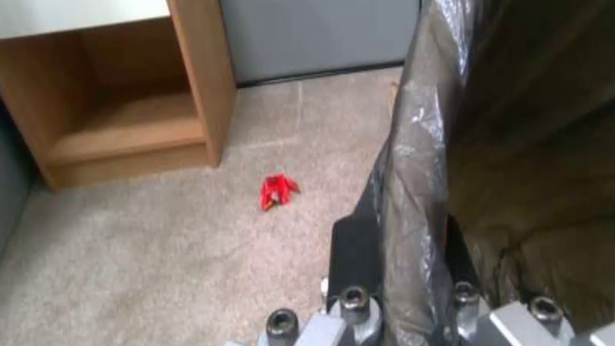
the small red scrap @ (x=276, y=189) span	8.0 cm
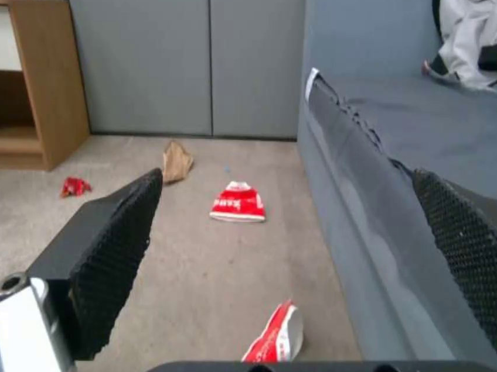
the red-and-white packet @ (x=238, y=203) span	15.3 cm
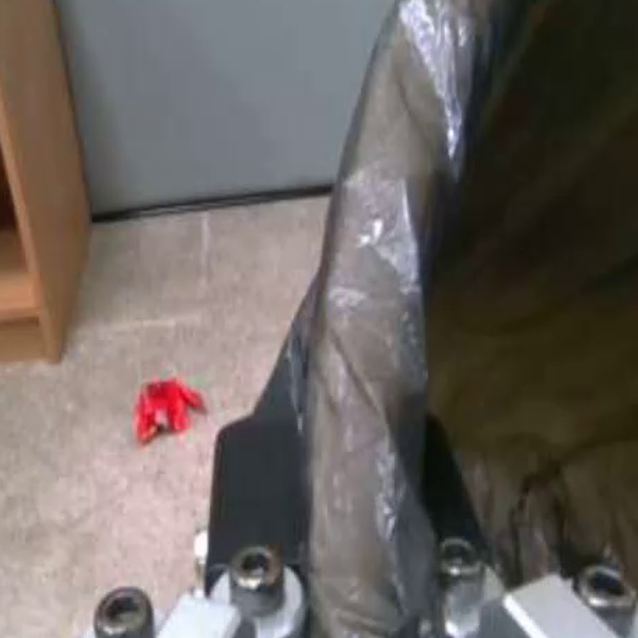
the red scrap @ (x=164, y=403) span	8.3 cm
